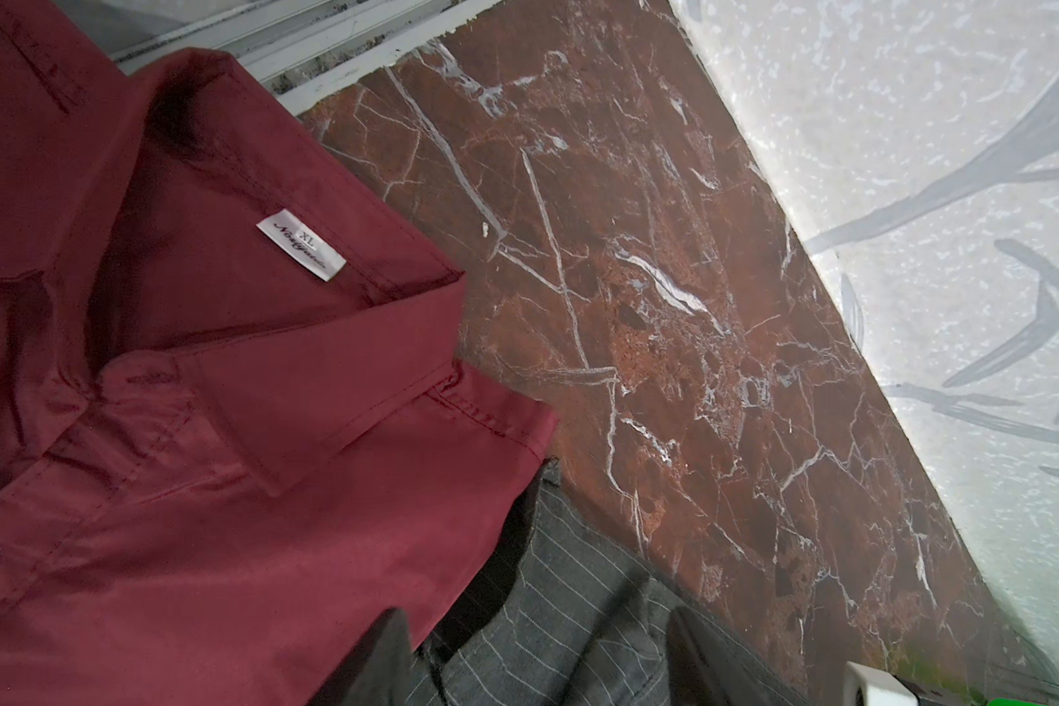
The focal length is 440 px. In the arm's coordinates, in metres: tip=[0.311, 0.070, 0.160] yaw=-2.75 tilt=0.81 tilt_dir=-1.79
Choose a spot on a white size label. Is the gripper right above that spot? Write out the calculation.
White size label: at (300, 244)
Spot straight below the gripper: (403, 554)
Error right in the image ≈ -0.047 m
Error up in the image ≈ 0.123 m
Image right, in the arm's axes = (cos(yaw), sin(yaw)) = (cos(-2.75), sin(-2.75)) = (-0.924, -0.382)
Image up, in the arm's axes = (-sin(yaw), cos(yaw)) = (0.382, -0.924)
Move = error right × image right + error up × image up = -0.047 × (-0.924, -0.382) + 0.123 × (0.382, -0.924) = (0.090, -0.096) m
New position = tip + move = (0.311, 0.070) + (0.090, -0.096) = (0.401, -0.026) m
Length of the move = √(0.090² + (-0.096)²) = 0.132 m
Lined up (within 0.02 m)? 0.132 ≥ 0.02, so no
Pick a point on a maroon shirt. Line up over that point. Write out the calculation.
Maroon shirt: at (149, 467)
Spot straight below the gripper: (403, 554)
Error right in the image ≈ -0.087 m
Error up in the image ≈ 0.034 m
Image right, in the arm's axes = (cos(yaw), sin(yaw)) = (cos(-2.75), sin(-2.75)) = (-0.924, -0.382)
Image up, in the arm's axes = (-sin(yaw), cos(yaw)) = (0.382, -0.924)
Move = error right × image right + error up × image up = -0.087 × (-0.924, -0.382) + 0.034 × (0.382, -0.924) = (0.093, 0.002) m
New position = tip + move = (0.311, 0.070) + (0.093, 0.002) = (0.404, 0.072) m
Length of the move = √(0.093² + 0.002²) = 0.093 m
Lined up already (within 0.02 m)? 0.093 ≥ 0.02, so no
